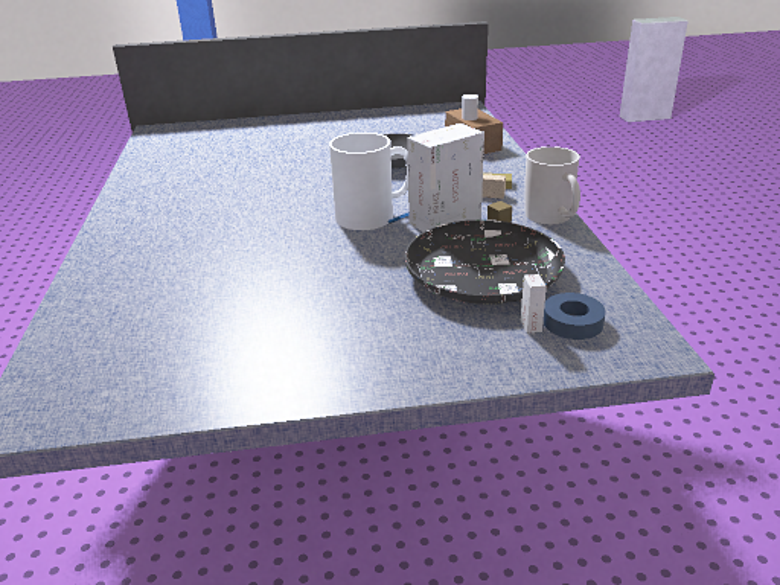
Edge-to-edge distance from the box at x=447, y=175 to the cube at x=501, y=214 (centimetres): 1.0
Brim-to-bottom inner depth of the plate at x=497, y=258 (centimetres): 2.1
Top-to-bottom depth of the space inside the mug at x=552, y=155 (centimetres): 8.7
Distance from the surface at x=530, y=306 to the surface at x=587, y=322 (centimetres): 6.3
